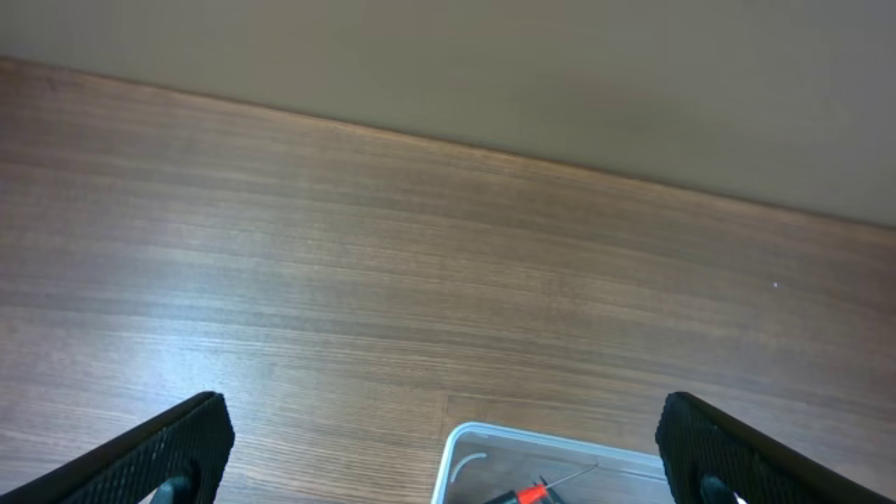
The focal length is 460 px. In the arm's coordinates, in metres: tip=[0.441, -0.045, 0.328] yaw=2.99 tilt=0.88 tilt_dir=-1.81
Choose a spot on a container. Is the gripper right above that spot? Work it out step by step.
Container: at (496, 457)
Where the gripper would land: (403, 445)
Offset right in the image ≈ 0.084 m
Offset up in the image ≈ -0.008 m
Image right, in the arm's axes = (cos(yaw), sin(yaw)) = (cos(2.99), sin(2.99)) = (-0.989, 0.151)
Image up, in the arm's axes = (-sin(yaw), cos(yaw)) = (-0.151, -0.989)
Move = offset right * image right + offset up * image up = 0.084 * (-0.989, 0.151) + (-0.008) * (-0.151, -0.989) = (-0.082, 0.021) m
Goal = tip + move = (0.441, -0.045) + (-0.082, 0.021) = (0.359, -0.024) m
Distance to move = sqrt((-0.082)^2 + 0.021^2) = 0.085 m
Lined up (within 0.02 m)? 0.085 >= 0.02, so no
